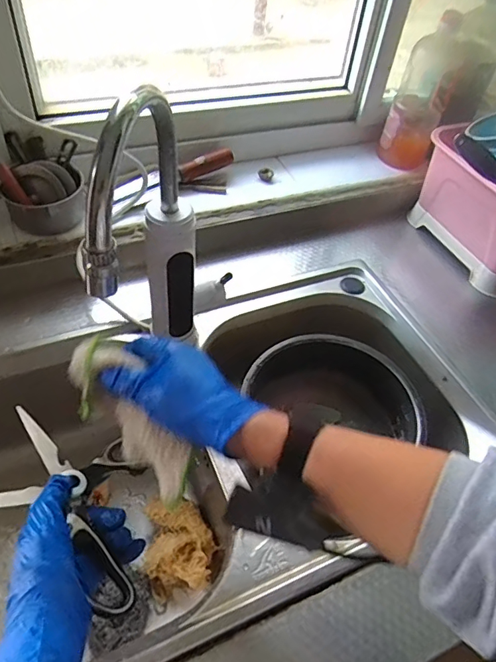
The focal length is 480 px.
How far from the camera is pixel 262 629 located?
44.6 centimetres

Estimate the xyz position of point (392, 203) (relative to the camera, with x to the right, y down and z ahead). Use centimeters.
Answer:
(25.9, -22.7, 86.1)

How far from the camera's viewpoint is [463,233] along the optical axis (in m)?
0.762

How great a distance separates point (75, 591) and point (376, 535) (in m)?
0.215

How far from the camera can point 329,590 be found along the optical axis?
0.471m

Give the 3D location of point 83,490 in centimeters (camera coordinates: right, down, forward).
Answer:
(-14.0, 13.6, 41.2)

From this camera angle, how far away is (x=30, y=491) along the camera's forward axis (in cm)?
39.1

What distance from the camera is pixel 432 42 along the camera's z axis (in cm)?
76.5

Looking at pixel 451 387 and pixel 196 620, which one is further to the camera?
pixel 451 387

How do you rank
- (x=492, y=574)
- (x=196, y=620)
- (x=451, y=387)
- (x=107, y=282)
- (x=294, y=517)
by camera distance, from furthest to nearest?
(x=451, y=387) → (x=196, y=620) → (x=107, y=282) → (x=294, y=517) → (x=492, y=574)

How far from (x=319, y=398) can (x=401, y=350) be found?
0.547 feet

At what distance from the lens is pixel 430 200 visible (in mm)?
824

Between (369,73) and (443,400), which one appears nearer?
(443,400)

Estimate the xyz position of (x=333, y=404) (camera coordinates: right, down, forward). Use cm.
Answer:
(14.0, 12.1, 79.0)

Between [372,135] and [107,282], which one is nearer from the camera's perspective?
[107,282]

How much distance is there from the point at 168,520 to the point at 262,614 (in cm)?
23.5

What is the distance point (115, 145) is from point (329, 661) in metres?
0.462

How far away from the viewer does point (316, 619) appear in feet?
1.479

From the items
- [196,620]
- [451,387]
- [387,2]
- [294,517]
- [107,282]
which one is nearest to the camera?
[294,517]

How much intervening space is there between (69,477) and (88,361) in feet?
0.331

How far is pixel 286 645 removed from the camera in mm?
439

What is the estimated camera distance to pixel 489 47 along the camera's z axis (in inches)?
30.24

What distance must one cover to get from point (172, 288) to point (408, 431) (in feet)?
1.191
